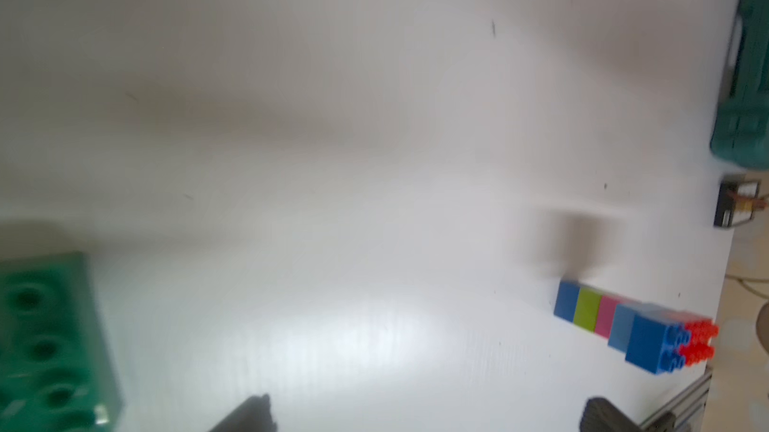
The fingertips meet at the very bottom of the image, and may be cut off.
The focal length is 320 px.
**Question:** From the tips of the fingers, how far forward along the approach axis is the green brick at 589,297 in cm? Reply in plain English.
**Answer:** 15.4 cm forward.

**Question:** Looking down from my wrist, is the green brick at 589,297 off to my left? (Y/N)
**Answer:** N.

